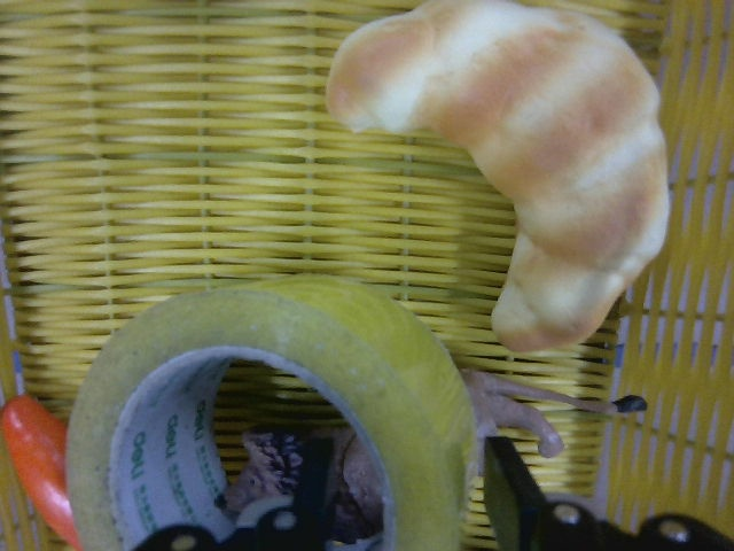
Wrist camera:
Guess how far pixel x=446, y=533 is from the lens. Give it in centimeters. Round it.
Approximately 12 cm

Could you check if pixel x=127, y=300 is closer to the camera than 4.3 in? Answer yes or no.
No

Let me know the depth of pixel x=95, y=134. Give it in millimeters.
Approximately 169 mm

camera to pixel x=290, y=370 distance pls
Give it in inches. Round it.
Approximately 5 in

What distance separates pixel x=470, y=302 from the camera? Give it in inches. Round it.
Approximately 7 in

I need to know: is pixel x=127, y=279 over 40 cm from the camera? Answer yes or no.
No

